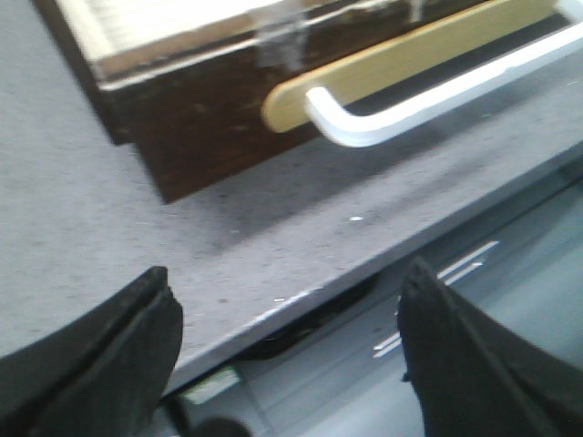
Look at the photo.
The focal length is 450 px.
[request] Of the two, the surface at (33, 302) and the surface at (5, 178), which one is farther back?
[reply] The surface at (5, 178)
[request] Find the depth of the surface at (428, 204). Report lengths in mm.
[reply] Approx. 332mm
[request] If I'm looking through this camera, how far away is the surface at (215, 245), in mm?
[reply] Approx. 316mm
